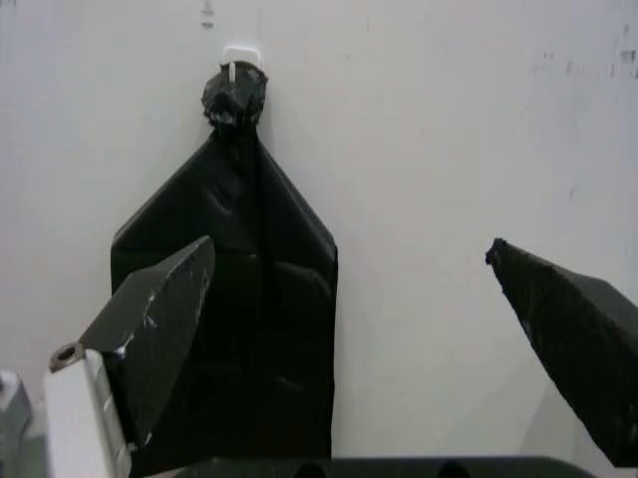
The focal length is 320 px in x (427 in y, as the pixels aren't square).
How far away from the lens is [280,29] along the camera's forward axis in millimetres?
423

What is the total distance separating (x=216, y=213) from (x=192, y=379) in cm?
17.3

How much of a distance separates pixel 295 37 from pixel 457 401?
42.9cm

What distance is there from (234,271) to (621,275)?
50.8 centimetres

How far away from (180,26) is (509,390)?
1.901 feet

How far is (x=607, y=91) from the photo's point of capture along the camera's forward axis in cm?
40.4

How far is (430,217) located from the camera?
0.427m

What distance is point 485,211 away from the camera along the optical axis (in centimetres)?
42.3

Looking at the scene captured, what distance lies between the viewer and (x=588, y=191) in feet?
1.355

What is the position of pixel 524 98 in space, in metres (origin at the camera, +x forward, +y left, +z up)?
(0.410, -0.270, 0.138)

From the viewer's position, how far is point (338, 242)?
0.437m

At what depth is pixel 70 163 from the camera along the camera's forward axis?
0.453m

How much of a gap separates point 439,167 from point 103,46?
0.471m

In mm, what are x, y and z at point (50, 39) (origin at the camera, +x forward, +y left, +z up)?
(442, 365, 210)

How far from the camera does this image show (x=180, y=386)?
1.441 feet

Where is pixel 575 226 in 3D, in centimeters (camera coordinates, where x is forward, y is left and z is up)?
(41.7, -34.1, 1.5)

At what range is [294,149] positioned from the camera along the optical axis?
1.419ft

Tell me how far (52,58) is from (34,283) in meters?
0.242
